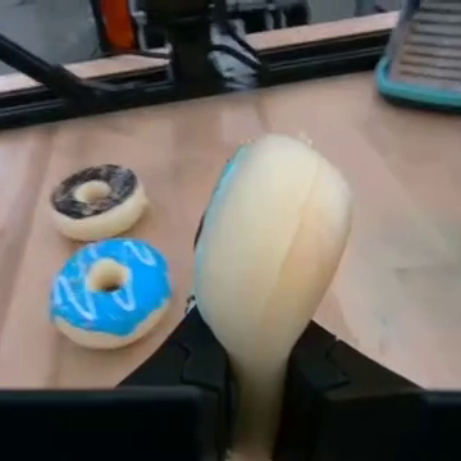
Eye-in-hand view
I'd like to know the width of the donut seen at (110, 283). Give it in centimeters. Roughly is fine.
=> 8 centimeters
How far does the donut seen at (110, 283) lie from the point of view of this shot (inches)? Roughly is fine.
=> 11 inches
